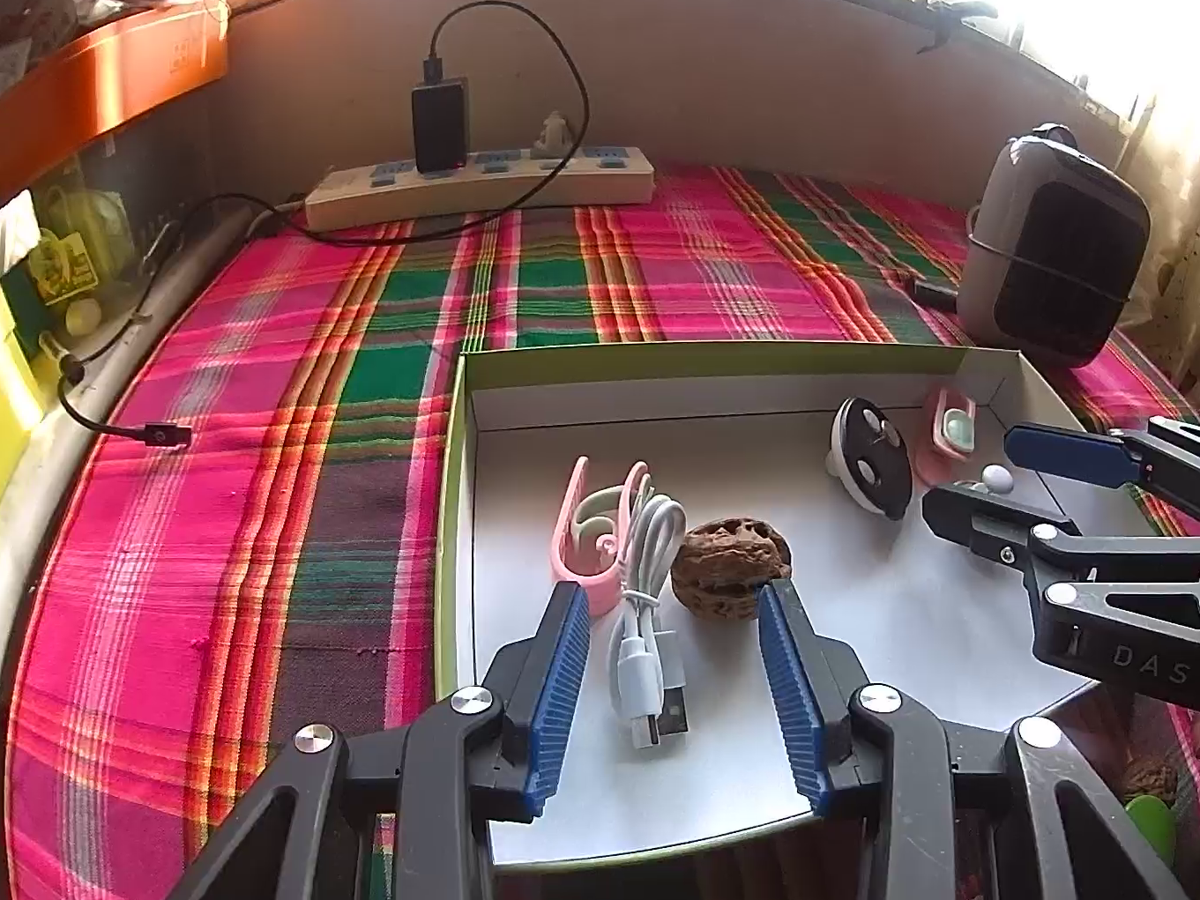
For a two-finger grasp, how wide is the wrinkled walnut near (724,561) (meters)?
0.032 meters.
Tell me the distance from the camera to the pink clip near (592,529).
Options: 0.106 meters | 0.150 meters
0.150 meters
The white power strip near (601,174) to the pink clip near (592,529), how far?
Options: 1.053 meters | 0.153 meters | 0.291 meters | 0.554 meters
0.291 meters
